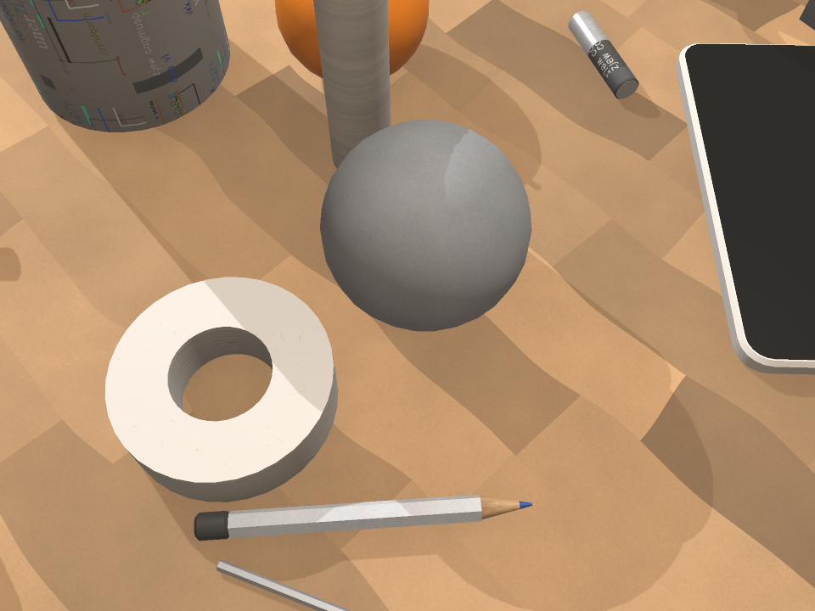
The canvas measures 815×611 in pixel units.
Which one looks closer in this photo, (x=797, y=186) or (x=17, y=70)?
(x=797, y=186)

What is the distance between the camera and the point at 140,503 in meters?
0.243

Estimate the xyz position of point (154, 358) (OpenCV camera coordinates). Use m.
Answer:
(-0.078, 0.016, 0.247)

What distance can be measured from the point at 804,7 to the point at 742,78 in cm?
6.8

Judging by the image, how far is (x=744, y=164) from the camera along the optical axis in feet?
0.986

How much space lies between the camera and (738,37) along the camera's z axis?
0.347 meters

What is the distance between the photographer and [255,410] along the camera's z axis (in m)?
0.238

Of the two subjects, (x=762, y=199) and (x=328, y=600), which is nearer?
(x=328, y=600)

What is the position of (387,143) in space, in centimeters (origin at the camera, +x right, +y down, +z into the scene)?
(-0.6, -4.7, 23.3)

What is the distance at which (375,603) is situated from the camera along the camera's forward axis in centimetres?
22.9

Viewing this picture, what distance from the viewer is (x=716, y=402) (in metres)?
0.260

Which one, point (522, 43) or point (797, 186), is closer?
point (797, 186)

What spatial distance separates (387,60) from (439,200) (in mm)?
71

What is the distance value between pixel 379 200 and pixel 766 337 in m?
0.137

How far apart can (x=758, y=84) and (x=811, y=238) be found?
76mm

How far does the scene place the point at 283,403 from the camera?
0.786 feet

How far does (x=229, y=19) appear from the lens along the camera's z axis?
13.90 inches
